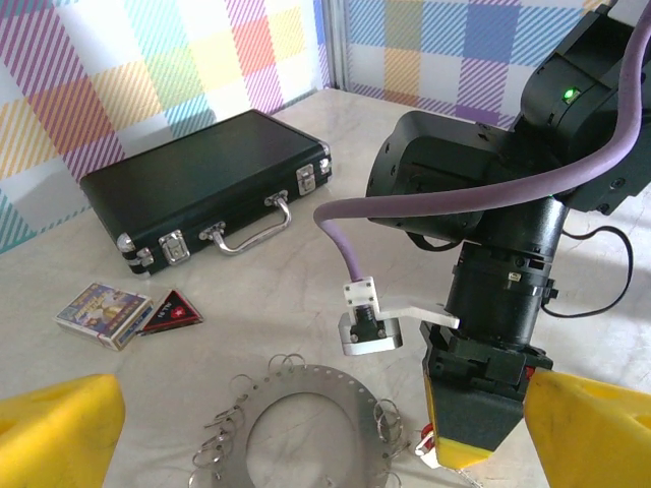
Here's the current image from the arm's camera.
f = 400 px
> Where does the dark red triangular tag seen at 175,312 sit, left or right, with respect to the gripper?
My answer: left.
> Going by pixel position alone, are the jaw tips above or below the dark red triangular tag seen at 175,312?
The jaw tips appear below the dark red triangular tag seen at 175,312 in the image.
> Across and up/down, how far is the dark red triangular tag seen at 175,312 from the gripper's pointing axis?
Move 153 millimetres left and 177 millimetres down.
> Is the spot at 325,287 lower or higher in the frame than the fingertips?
The spot at 325,287 is higher in the frame.
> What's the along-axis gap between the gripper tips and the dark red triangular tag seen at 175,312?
Still 281 millimetres.
